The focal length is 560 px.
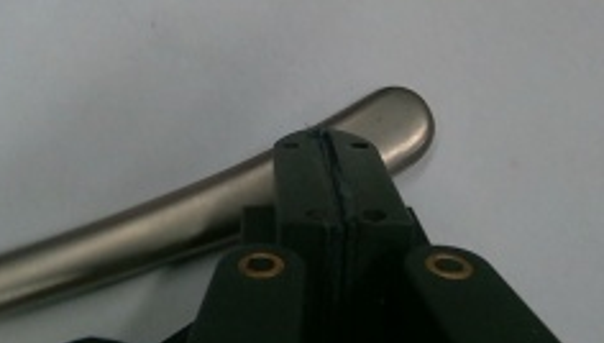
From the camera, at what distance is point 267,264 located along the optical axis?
0.072 meters

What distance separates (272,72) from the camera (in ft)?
0.424

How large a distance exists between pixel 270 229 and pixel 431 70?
0.068 m

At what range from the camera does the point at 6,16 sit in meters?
0.126

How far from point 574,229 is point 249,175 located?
73 millimetres

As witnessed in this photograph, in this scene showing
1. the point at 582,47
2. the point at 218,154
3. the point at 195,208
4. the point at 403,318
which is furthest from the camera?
the point at 582,47

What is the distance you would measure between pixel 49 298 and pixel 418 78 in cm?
9.3

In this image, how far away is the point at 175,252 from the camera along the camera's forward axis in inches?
3.71

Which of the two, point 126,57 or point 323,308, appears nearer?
point 323,308

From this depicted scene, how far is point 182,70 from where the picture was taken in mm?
126

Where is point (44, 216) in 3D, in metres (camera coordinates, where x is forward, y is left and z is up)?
(0.110, 0.052, -0.009)

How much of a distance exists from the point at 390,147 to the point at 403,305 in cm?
5.5

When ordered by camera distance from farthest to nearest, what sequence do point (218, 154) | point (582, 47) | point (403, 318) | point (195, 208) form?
point (582, 47) → point (218, 154) → point (195, 208) → point (403, 318)

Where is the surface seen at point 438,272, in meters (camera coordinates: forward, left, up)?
(0.071, -0.017, -0.013)

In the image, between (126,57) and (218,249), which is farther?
(126,57)

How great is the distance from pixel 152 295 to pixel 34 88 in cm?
5.5

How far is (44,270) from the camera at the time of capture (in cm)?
10.5

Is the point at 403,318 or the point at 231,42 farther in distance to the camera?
the point at 231,42

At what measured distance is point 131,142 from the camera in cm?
11.8

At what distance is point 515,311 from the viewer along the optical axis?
0.213ft

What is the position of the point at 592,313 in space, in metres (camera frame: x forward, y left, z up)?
(0.116, -0.058, -0.028)

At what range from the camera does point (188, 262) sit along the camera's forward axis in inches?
3.67

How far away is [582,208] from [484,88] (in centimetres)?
3.4
